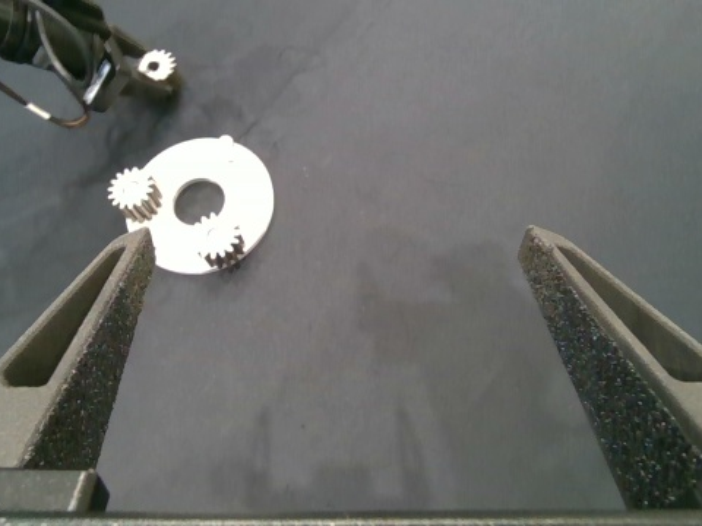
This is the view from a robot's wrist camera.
### If each half of the frame held a separate inventory, which half's inventory, left or right, would contain the white disc?
left

### Would taping a card over the left half of the image leave the gear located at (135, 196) mostly uncovered?
no

### If this photo were flipped top-to-bottom, on which side would the white disc appear, right or left?
left

